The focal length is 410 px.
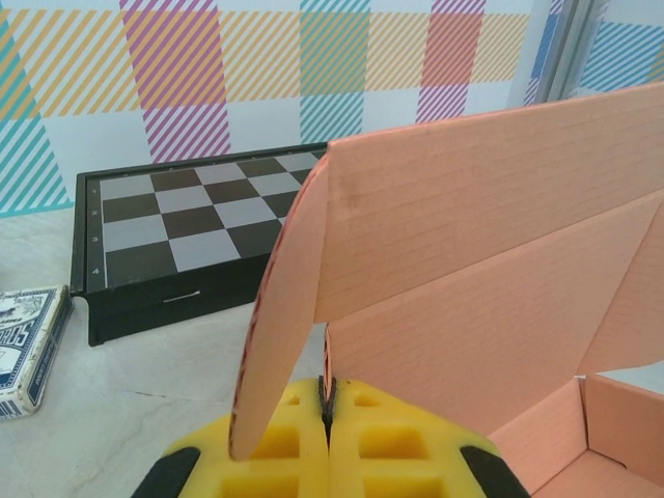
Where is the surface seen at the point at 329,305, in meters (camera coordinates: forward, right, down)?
(0.079, 0.001, 0.011)

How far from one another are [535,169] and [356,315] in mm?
53

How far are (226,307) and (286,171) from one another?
0.156 m

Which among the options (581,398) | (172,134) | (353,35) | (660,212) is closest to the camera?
(660,212)

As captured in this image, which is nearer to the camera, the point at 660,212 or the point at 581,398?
the point at 660,212

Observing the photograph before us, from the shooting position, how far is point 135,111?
1.324 feet

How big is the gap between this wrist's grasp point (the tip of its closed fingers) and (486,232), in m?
0.054

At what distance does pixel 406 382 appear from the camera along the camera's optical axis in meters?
0.109

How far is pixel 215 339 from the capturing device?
0.258 meters

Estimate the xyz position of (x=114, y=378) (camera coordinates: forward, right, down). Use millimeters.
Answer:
(230, -121, 73)

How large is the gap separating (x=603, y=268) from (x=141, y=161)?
426 mm

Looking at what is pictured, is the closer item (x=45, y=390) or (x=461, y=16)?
(x=45, y=390)

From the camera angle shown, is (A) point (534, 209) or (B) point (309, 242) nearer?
(B) point (309, 242)

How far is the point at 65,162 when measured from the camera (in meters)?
0.399

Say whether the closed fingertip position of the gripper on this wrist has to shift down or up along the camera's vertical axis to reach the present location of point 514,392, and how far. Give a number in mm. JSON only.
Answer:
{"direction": "down", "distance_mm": 19}

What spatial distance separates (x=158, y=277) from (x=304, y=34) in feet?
1.078

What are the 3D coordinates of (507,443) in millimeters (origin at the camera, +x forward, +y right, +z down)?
(168, 75, 80)

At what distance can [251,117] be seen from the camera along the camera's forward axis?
461 millimetres

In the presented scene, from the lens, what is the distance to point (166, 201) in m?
0.323

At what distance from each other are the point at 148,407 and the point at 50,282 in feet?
0.490

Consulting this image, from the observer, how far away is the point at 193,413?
21.4cm

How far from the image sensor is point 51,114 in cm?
37.3

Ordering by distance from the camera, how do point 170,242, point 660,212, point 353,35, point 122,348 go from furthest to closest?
1. point 353,35
2. point 170,242
3. point 122,348
4. point 660,212

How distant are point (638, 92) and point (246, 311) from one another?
0.238 m

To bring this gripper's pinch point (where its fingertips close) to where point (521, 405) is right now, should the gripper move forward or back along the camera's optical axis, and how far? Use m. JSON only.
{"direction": "forward", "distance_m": 0.074}

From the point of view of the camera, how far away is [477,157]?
0.080 m

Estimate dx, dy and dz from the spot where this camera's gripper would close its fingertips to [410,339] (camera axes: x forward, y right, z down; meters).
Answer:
(0.008, 0.020, -0.013)
